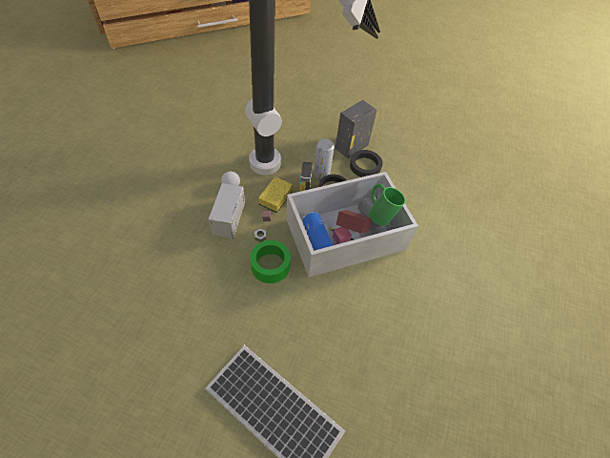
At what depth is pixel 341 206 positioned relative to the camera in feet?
4.037

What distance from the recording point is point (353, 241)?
1.034 m

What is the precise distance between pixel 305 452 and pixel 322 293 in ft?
1.240

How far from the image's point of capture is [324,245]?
1.099 meters

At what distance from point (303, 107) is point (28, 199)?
3.087 feet

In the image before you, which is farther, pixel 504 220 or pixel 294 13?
pixel 294 13

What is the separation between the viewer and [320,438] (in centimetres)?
87.2

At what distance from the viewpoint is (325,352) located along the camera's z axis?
991 mm

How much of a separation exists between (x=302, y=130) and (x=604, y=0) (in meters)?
1.882

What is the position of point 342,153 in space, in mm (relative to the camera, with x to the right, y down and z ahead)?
(127, -255, 1368)

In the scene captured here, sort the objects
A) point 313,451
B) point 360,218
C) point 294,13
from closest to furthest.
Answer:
point 313,451 → point 360,218 → point 294,13

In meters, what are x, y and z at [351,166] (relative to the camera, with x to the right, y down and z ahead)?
(0.151, -0.204, 1.329)

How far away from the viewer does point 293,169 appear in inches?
52.14

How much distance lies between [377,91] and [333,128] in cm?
28.7

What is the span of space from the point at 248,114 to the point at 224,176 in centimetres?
20.0

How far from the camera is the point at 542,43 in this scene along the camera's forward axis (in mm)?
1831

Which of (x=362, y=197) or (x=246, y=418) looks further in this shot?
(x=362, y=197)

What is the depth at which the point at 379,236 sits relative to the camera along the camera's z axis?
1.048 meters

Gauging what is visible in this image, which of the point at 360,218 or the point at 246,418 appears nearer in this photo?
the point at 246,418

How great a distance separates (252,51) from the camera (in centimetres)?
98.7

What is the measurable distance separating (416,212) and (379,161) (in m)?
0.212

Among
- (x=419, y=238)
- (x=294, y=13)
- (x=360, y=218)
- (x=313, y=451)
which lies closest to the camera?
(x=313, y=451)

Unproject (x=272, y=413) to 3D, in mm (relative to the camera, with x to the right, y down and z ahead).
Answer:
(-72, 405, 892)
